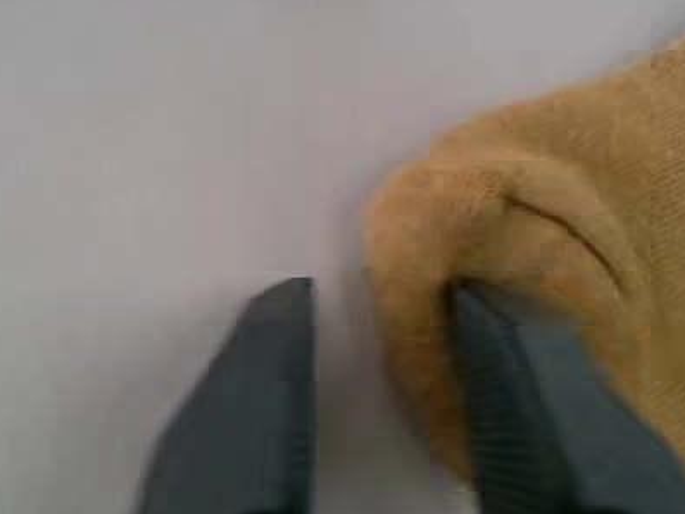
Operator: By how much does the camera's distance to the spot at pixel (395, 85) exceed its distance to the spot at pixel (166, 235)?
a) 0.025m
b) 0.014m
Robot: a
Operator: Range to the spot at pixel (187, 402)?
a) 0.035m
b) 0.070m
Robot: b
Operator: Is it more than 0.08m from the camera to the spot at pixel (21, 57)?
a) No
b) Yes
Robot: b
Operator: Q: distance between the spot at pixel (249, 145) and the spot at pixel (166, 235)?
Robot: 0.022m.
